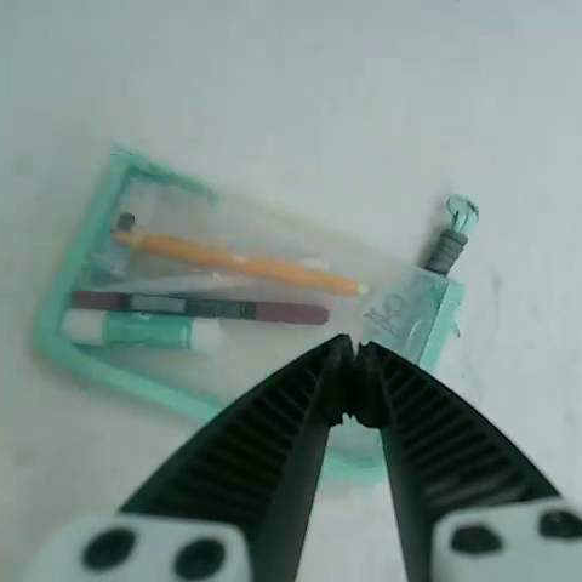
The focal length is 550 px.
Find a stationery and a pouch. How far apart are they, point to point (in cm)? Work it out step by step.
Stationery: at (237, 264), depth ≈ 32.7 cm
Pouch: at (406, 309), depth ≈ 33.0 cm
Offset in the image plane ≈ 10.5 cm
Depth offset = 33.0 − 32.7 = 0.3 cm
Total distance = √(offset in the image plane² + depth offset²) = √(10.5² + 0.3²) = 10.5 cm
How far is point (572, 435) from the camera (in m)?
0.325
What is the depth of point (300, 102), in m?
0.356
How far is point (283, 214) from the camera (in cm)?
34.1
